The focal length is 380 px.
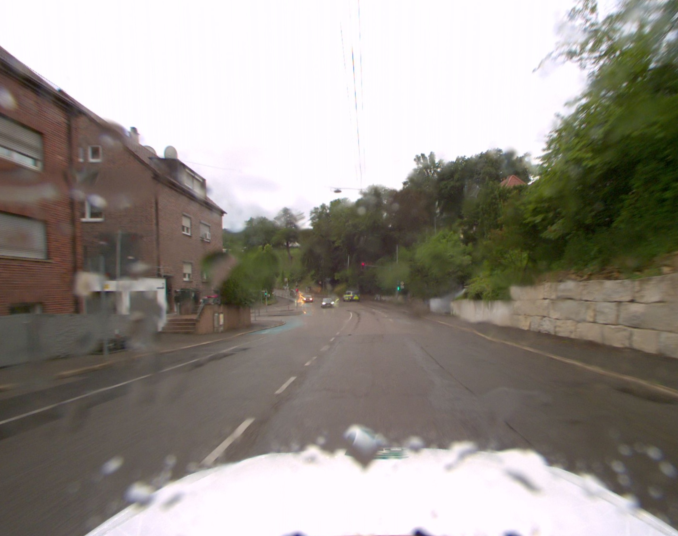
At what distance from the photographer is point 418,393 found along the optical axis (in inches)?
240

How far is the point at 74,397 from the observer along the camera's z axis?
6901 millimetres

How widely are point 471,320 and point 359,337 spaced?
11424 millimetres

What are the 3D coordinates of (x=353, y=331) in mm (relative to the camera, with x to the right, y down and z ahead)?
(851, 3305, 19889)

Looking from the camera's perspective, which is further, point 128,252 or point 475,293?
point 475,293

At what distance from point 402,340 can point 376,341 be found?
3.36 feet

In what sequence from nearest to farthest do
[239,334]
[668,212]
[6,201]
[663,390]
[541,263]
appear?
[663,390]
[668,212]
[6,201]
[541,263]
[239,334]

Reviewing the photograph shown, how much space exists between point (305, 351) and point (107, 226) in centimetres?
1476

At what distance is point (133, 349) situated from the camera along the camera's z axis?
13.9 meters

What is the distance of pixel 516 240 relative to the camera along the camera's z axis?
18814 mm

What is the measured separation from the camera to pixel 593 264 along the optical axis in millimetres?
13528

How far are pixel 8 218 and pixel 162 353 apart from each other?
5.95m

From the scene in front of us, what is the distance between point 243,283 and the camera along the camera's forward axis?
83.9 ft

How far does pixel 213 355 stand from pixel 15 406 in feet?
18.5

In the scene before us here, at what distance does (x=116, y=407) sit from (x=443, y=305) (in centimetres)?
3423

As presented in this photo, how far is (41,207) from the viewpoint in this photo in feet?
45.4

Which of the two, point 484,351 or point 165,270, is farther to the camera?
point 165,270

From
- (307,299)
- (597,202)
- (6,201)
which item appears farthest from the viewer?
(307,299)

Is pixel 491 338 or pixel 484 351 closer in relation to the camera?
pixel 484 351

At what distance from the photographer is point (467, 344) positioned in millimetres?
12905

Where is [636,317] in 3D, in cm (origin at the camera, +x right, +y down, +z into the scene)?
(804, 130, 961)

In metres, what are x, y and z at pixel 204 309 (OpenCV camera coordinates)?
(-7.02, 2.24, 20.93)

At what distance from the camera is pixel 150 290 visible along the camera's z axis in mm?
19784
